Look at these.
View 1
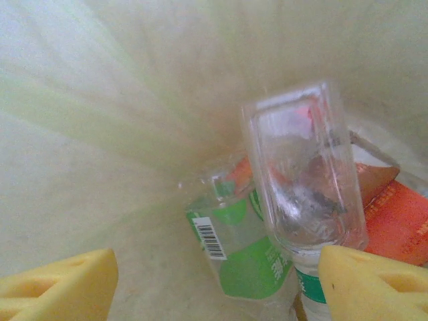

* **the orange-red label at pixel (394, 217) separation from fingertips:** 164 mm
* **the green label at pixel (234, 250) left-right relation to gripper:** right
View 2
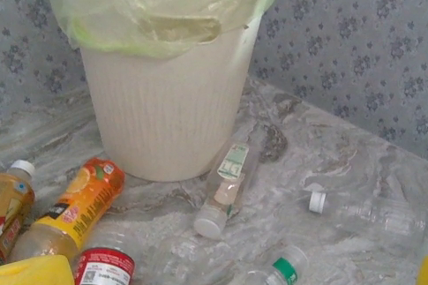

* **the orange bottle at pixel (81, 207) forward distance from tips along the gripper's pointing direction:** 278 mm
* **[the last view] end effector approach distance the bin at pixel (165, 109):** 350 mm
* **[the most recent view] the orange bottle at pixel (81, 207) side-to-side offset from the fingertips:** left 199 mm
